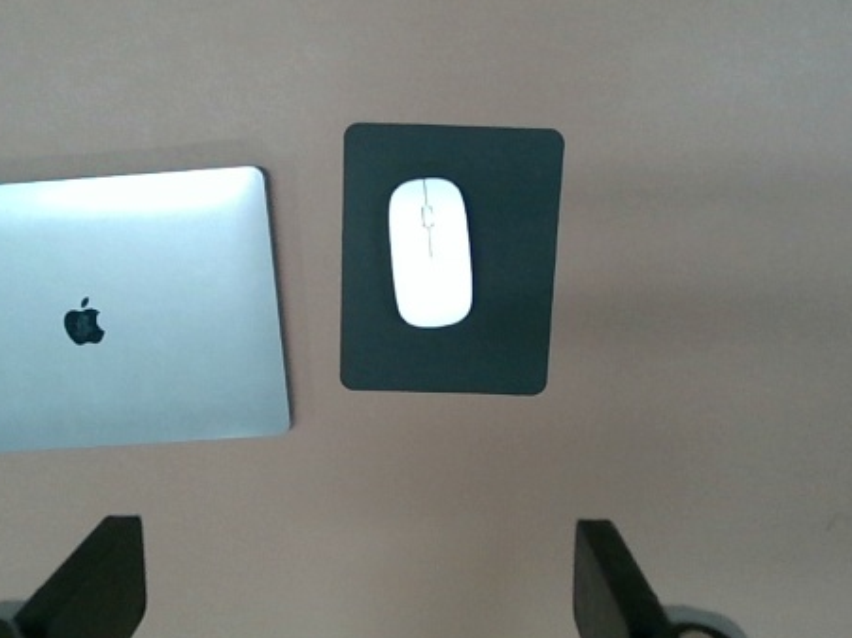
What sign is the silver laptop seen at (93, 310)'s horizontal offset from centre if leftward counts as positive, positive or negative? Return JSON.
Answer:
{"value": "positive"}
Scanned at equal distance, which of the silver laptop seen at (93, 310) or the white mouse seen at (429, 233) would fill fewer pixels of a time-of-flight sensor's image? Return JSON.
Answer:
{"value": "the white mouse"}
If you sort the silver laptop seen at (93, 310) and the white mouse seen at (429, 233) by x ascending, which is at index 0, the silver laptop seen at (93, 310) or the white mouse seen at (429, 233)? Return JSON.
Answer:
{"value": "the silver laptop"}
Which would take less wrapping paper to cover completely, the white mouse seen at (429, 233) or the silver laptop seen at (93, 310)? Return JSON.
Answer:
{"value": "the white mouse"}
